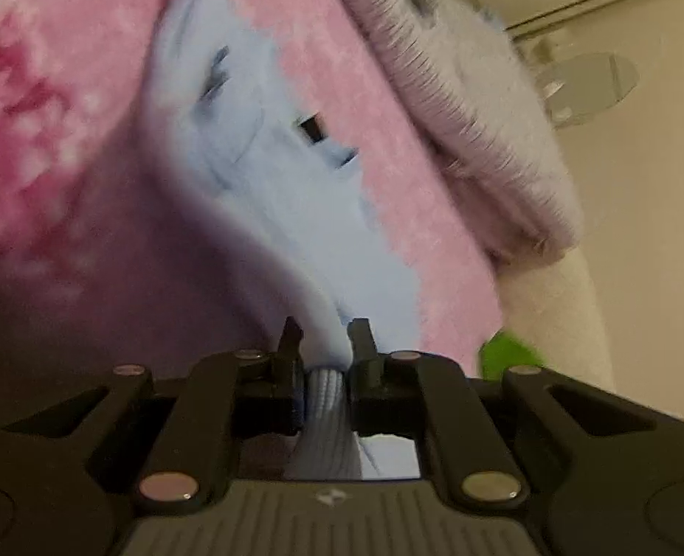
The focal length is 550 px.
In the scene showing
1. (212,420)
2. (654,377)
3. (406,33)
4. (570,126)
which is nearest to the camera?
(212,420)

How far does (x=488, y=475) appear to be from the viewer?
0.068 metres

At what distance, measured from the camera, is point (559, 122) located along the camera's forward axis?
6.705 feet

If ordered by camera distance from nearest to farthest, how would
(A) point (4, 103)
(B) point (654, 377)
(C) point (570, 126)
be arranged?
(A) point (4, 103)
(B) point (654, 377)
(C) point (570, 126)

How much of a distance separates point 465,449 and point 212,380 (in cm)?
4.6

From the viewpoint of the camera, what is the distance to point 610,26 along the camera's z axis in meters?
2.208

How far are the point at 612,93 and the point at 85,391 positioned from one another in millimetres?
2374

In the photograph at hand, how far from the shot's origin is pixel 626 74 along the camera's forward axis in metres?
2.030

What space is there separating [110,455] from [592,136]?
7.181ft

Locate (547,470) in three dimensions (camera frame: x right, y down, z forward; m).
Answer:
(0.030, 0.029, 0.075)

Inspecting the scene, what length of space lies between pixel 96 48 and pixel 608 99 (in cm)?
219.0

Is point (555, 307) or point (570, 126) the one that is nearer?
point (555, 307)

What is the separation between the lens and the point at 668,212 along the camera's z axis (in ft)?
5.411

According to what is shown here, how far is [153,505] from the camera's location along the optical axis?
0.062m

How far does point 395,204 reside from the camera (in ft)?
2.953

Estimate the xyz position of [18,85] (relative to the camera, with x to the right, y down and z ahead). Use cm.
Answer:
(-16.4, -9.2, 23.4)

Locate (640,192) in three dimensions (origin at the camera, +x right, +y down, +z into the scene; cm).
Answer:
(104.9, -27.3, 173.8)

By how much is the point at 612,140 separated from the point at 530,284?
2.649ft

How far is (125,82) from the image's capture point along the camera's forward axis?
32.3 centimetres

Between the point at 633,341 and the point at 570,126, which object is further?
the point at 570,126

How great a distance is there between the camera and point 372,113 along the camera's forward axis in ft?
3.077

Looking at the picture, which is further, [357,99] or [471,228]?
[471,228]

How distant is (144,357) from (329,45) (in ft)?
2.154
